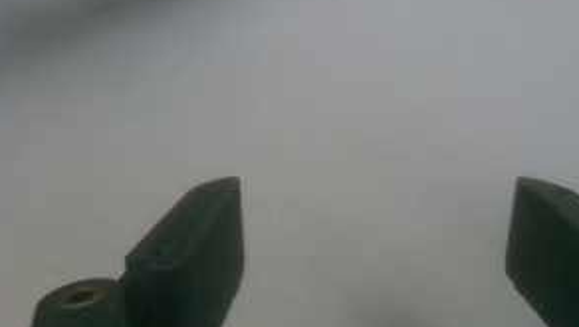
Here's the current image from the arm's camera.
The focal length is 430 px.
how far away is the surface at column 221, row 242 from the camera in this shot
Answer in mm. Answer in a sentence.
From the viewpoint of this photo, the surface at column 221, row 242 is 85mm away.
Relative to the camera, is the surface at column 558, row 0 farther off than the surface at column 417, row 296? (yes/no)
Yes
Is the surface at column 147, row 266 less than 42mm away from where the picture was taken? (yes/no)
No
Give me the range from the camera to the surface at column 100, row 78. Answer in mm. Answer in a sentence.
In camera coordinates, the surface at column 100, row 78 has a depth of 259mm.
